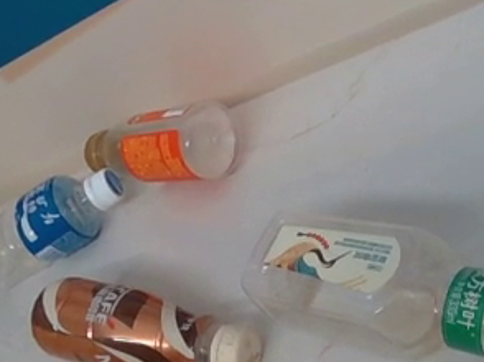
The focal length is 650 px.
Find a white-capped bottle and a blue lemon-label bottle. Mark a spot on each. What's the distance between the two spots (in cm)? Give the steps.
White-capped bottle: at (384, 287), depth ≈ 30.7 cm
Blue lemon-label bottle: at (55, 218), depth ≈ 53.3 cm
Offset across the image ≈ 21.5 cm
Depth offset = 53.3 − 30.7 = 22.6 cm
Straight-line distance = √(offset across the image² + depth offset²) = √(21.5² + 22.6²) = 31.2 cm
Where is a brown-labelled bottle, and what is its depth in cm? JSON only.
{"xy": [99, 324], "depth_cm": 41.6}
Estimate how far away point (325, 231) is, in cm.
34.4
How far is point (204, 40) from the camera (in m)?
0.525
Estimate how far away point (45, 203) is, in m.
0.535
